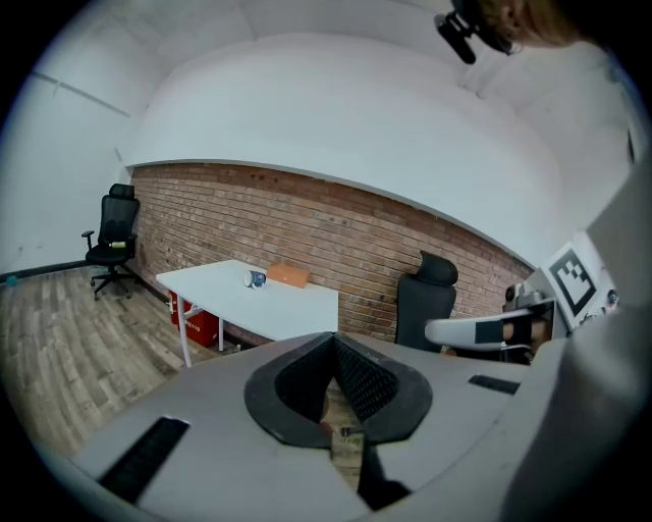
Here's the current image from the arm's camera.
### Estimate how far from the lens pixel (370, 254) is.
0.96 meters

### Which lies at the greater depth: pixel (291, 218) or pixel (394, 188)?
pixel (291, 218)

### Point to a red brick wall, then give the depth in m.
(305, 224), 0.97 meters

